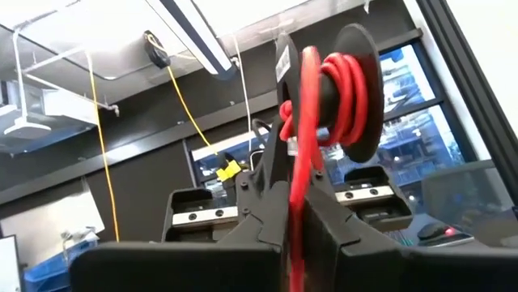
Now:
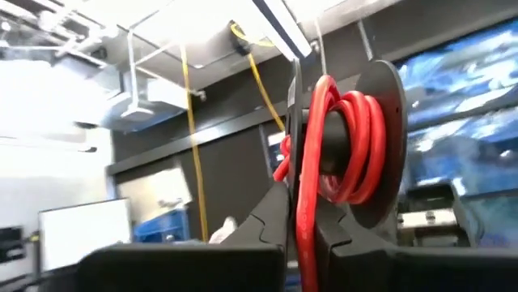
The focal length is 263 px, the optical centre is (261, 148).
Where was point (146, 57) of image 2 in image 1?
[40, 64]
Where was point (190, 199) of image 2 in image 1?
[103, 228]
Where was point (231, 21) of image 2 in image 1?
[147, 31]
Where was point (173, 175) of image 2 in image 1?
[82, 200]
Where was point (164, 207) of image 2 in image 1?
[69, 240]
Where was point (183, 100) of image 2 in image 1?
[91, 114]
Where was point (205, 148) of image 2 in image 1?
[120, 168]
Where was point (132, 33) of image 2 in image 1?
[18, 34]
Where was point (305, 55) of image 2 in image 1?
[226, 69]
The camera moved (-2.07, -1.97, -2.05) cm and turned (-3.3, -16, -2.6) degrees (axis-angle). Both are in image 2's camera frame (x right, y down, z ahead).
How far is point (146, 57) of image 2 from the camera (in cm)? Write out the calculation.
Match in image 1: (40, 64)
Lens distortion: small
Without the rotation = (40, 64) rotated by (3.3, 16, 2.6) degrees = (144, 55)
Disparity in x = 144 - 146 = -2 px, too small to triangulate
Depth by eye: about 330.1 cm
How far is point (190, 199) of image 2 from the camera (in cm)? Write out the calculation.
Match in image 1: (103, 228)
Lens distortion: small
Without the rotation = (103, 228) rotated by (3.3, 16, 2.6) degrees = (189, 199)
Disparity in x = 189 - 190 = -1 px, too small to triangulate
Depth by eye: about 404.7 cm
